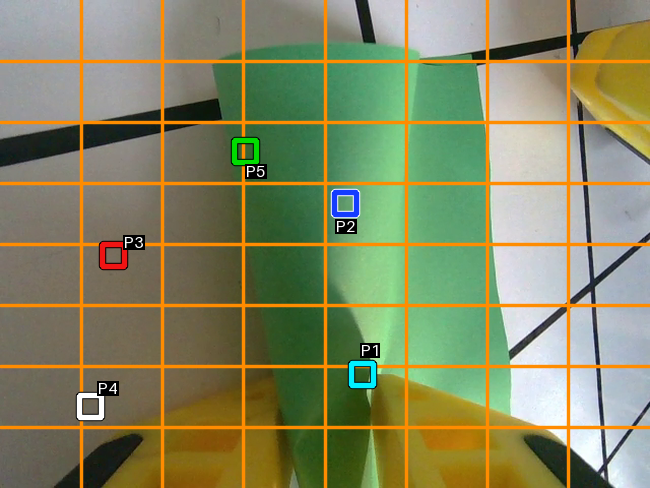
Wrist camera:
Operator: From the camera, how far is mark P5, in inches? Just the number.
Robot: 2.8
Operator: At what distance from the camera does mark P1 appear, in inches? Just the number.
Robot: 3.4
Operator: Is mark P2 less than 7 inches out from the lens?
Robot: yes
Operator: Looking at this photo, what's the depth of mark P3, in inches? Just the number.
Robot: 2.8
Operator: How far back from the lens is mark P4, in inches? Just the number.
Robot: 2.8
